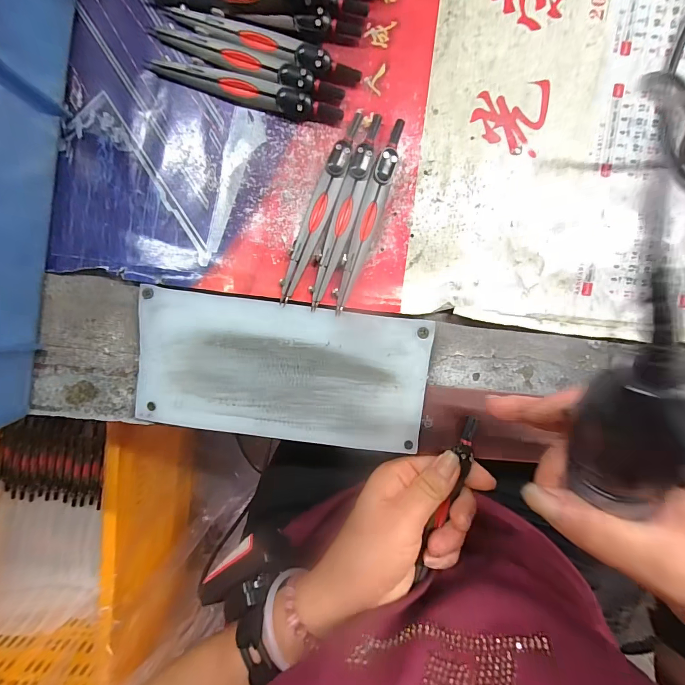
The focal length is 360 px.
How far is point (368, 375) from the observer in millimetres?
252

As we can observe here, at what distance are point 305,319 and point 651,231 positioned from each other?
24.8cm

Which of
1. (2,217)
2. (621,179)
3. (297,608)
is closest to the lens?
(2,217)

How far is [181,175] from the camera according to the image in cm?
24.7

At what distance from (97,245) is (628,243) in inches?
14.43

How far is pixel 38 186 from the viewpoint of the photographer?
228 mm

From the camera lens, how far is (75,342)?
253 millimetres

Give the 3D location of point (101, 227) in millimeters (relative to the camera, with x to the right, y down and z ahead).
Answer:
(-164, -78, 247)

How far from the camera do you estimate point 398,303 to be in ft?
0.82

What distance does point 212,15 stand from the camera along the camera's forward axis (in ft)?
0.77

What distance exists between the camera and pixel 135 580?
483 millimetres

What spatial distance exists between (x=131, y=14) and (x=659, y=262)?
39.6 cm

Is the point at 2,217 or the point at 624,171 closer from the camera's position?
the point at 2,217

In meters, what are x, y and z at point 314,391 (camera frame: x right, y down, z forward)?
(-0.019, 0.034, 0.252)

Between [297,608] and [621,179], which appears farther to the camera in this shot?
[621,179]

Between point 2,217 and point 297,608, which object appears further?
point 297,608

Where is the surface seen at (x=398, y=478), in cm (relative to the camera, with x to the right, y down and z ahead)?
(3.9, 9.3, 25.0)

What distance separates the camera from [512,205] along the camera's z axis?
0.827 feet

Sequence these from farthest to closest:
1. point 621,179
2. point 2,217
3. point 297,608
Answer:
1. point 621,179
2. point 297,608
3. point 2,217

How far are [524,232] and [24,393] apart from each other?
0.35 metres

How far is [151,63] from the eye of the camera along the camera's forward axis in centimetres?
24.0

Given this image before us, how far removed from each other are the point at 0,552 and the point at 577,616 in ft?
2.73

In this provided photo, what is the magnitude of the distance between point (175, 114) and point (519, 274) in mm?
260
